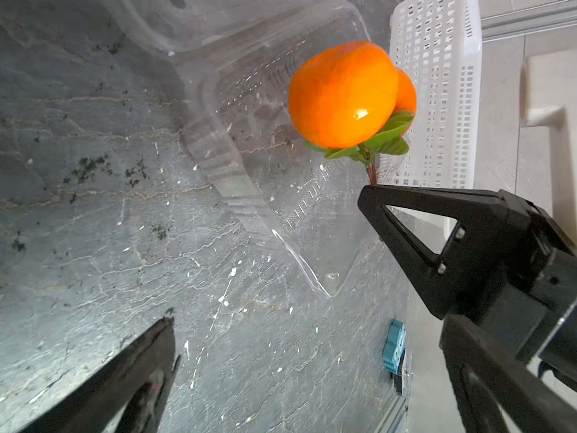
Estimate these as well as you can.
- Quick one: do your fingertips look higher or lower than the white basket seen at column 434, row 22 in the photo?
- In the photo, the fingertips appear lower than the white basket seen at column 434, row 22.
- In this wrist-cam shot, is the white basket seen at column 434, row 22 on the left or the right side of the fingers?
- Confirmed: right.
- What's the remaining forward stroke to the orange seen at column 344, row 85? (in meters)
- It's 0.084m.
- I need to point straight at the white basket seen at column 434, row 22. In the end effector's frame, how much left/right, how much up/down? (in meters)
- The gripper should go 0.156m to the right and 0.099m up.
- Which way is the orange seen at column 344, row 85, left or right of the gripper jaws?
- Right, I think.
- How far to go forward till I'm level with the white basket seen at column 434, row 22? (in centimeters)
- About 33.3cm along the axis.
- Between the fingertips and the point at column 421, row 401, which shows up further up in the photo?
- The fingertips are further up in the photo.
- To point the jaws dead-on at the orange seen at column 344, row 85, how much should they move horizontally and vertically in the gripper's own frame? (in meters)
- To line the gripper up with the orange seen at column 344, row 85 in its own frame, it should move 0.017m to the right and 0.066m up.
